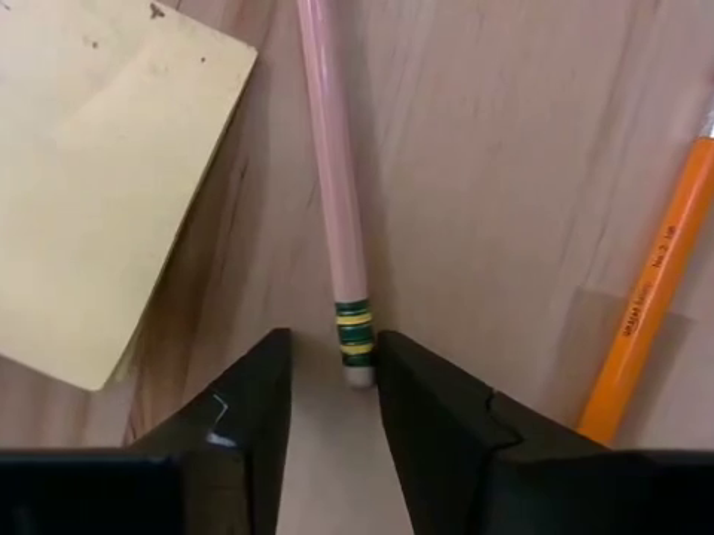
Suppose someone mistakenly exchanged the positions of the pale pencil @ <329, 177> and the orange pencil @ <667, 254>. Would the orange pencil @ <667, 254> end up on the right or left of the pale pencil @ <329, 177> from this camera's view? left
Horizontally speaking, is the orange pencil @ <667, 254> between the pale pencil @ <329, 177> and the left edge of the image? no
